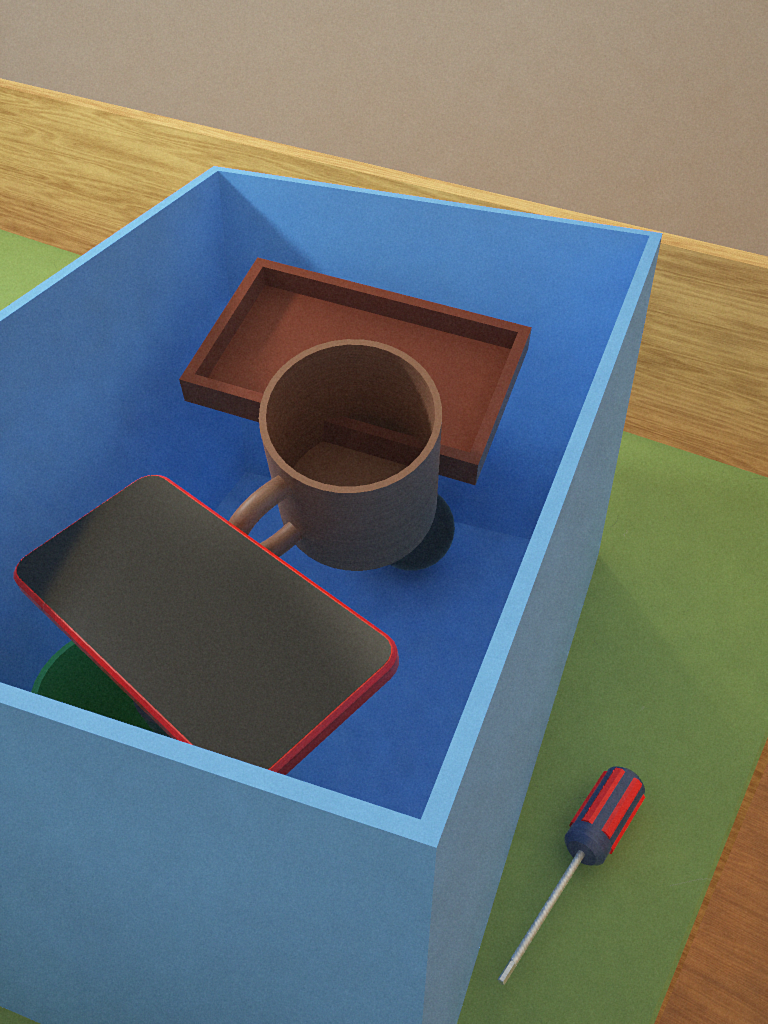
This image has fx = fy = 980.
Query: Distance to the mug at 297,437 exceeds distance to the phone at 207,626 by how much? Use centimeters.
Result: Approx. 10.9 cm
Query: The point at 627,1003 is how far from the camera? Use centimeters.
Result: Approx. 41.5 cm
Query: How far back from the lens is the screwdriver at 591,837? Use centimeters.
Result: Approx. 45.3 cm
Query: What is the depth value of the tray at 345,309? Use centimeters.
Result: Approx. 53.6 cm
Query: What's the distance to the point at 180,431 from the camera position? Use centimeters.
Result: Approx. 59.6 cm
